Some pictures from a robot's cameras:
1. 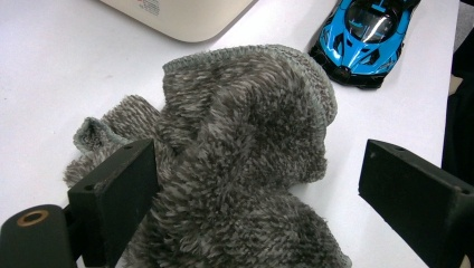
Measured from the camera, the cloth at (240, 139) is 86 millimeters away.
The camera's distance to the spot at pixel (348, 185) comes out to 165 millimeters.
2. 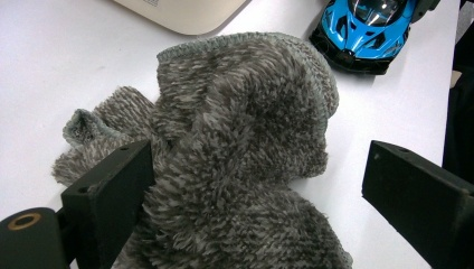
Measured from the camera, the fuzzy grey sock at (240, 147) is 87 millimeters away.
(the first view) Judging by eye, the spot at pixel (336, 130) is 184 millimeters from the camera.
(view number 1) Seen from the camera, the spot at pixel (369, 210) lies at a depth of 158 millimeters.
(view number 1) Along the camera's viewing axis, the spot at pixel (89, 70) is 193 millimeters out.
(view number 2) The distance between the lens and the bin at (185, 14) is 216 millimeters.
